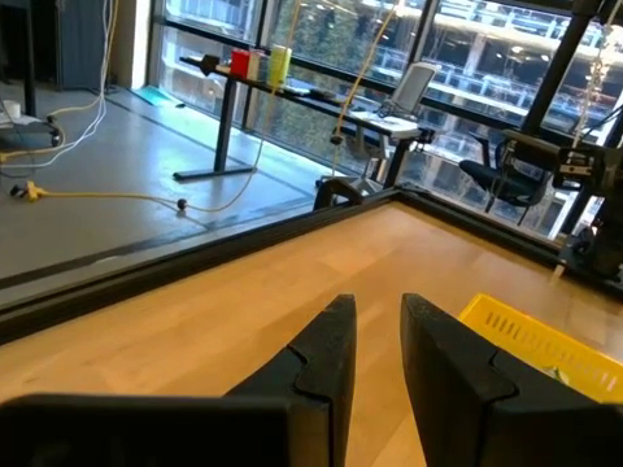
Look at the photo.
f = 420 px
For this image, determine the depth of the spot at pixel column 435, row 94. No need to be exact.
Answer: 3.24 m from the camera.
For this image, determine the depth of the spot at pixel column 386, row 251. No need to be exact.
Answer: 0.59 m from the camera.
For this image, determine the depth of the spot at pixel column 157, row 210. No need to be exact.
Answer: 2.44 m from the camera.
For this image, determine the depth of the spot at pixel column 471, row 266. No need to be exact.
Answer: 0.61 m from the camera.
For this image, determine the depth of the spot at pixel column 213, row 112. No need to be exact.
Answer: 4.26 m from the camera.
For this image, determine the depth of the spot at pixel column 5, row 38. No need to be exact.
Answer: 3.24 m from the camera.
